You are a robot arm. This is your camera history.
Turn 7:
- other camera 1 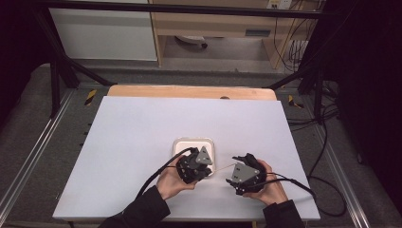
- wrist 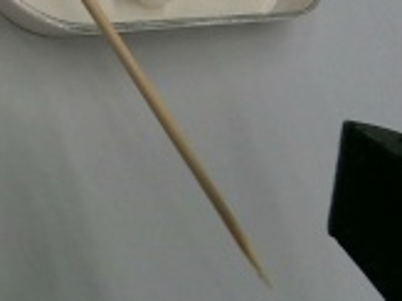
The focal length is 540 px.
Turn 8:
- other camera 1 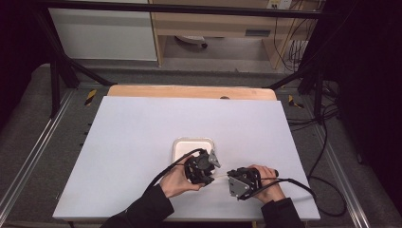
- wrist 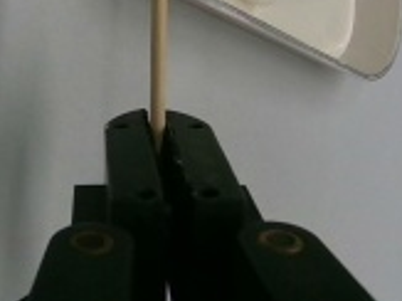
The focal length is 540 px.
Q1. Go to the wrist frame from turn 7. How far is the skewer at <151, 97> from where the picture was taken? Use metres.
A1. 0.167 m

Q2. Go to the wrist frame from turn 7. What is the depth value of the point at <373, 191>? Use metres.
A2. 0.095 m

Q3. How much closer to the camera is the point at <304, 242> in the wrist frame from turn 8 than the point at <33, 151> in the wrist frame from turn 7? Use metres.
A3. 0.074 m

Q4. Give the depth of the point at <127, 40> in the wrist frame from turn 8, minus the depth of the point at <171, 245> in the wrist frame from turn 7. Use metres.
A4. -0.024 m

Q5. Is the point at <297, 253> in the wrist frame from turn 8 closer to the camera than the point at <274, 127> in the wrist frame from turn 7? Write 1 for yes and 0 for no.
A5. 1

